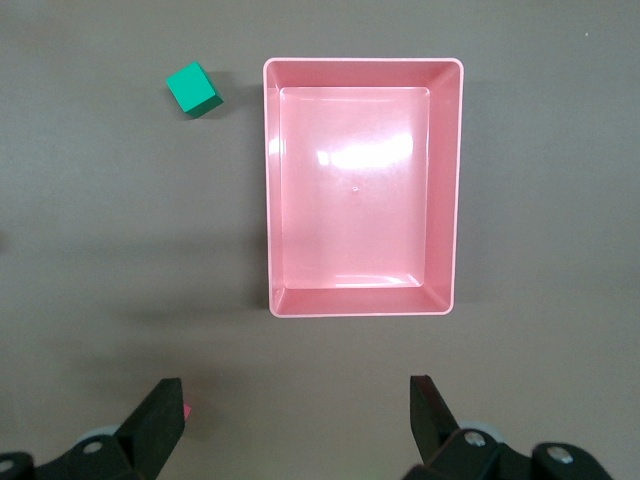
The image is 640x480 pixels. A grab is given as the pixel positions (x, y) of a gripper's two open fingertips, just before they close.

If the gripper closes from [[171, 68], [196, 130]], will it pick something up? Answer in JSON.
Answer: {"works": true}

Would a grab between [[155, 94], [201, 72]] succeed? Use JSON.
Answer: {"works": false, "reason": "finger_hits_object"}

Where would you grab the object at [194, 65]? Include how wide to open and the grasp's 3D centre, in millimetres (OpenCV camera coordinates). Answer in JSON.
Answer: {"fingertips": [[176, 105], [219, 78]], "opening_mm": 70, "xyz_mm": [-171, -205, 528]}

